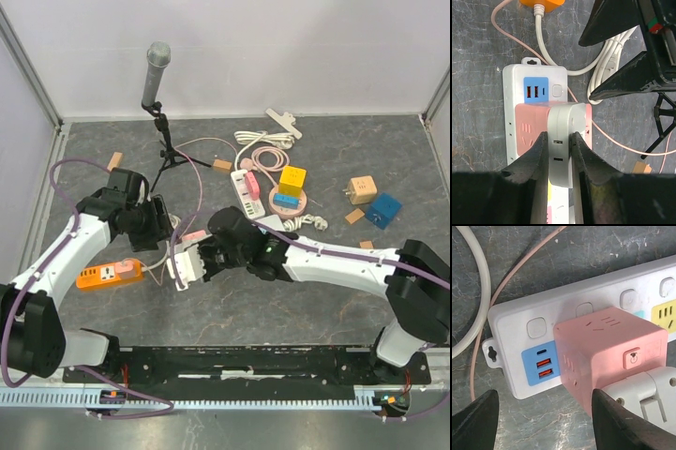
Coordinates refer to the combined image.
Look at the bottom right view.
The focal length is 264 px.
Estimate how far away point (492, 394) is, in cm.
13.1
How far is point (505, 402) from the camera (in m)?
0.262
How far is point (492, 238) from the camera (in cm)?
18.7
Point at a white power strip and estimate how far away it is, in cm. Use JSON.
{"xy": [556, 314], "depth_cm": 20.4}
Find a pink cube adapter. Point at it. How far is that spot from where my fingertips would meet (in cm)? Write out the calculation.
Where the fingertips would meet: at (543, 393), depth ≈ 14.9 cm
Pink cube adapter: at (605, 357), depth ≈ 16.6 cm
Ahead = object depth − fingertip depth = 16.6 − 14.9 = 1.7 cm
Right of the fingertips ≈ 3.8 cm
Down from the fingertips ≈ -2.1 cm
Straight-line distance = √(ahead² + right² + down²) = √(1.7² + 3.8² + (-2.1)²) = 4.7 cm
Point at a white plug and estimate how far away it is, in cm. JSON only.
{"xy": [658, 396], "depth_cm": 17.7}
